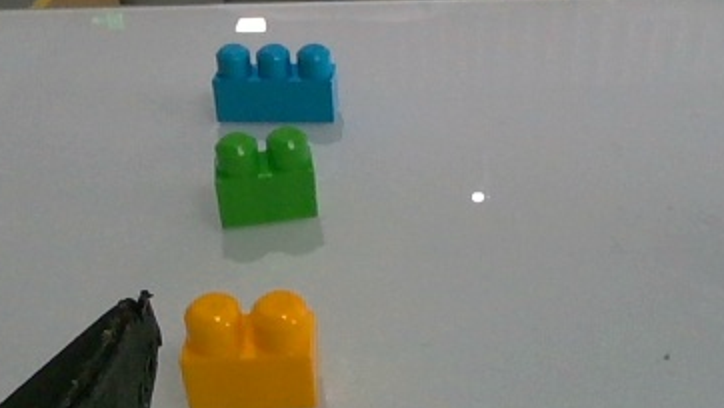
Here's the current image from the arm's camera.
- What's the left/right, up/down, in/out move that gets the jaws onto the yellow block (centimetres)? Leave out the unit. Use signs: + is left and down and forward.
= 7.3, 21.6, 19.4
